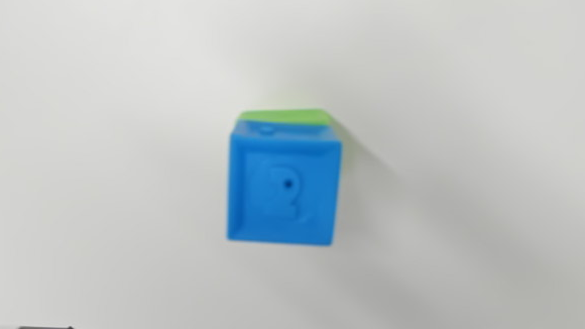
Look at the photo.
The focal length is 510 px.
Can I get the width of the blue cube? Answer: Roughly 5.1 cm.
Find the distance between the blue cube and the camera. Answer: Roughly 23.9 cm.
